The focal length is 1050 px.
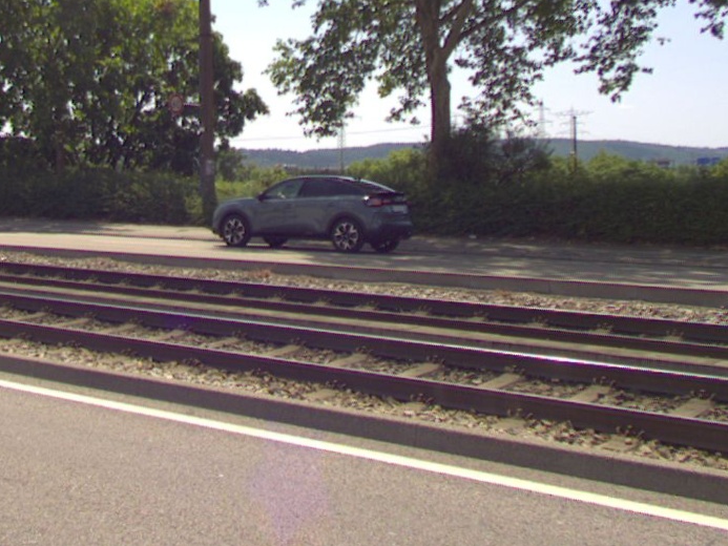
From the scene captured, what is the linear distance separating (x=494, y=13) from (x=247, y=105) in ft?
54.1

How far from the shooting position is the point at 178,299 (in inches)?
485

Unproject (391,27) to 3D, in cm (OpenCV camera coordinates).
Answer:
(80, -704, 3115)

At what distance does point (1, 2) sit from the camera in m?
35.0

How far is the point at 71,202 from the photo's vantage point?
3381 cm

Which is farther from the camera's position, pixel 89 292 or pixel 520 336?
pixel 89 292

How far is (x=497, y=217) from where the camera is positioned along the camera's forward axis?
26730 millimetres

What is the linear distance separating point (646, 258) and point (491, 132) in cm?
701

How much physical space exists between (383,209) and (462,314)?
854 cm

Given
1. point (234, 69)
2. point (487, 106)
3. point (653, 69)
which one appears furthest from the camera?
point (234, 69)

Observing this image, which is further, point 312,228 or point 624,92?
point 624,92

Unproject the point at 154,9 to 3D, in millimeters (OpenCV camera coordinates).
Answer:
(-7201, -8880, 35428)

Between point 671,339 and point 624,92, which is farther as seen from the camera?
point 624,92

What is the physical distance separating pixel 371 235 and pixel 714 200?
8.43 m

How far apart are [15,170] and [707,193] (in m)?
23.8

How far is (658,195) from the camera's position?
82.4 feet

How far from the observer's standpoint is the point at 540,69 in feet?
91.0

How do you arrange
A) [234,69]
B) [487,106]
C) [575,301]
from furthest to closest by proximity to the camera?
1. [234,69]
2. [487,106]
3. [575,301]

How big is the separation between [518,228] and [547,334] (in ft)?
54.3

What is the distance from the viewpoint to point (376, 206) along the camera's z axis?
20656 mm

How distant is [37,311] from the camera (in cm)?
1138

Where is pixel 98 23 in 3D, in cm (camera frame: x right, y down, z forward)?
(-949, -871, 3633)

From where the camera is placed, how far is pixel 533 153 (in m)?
28.4
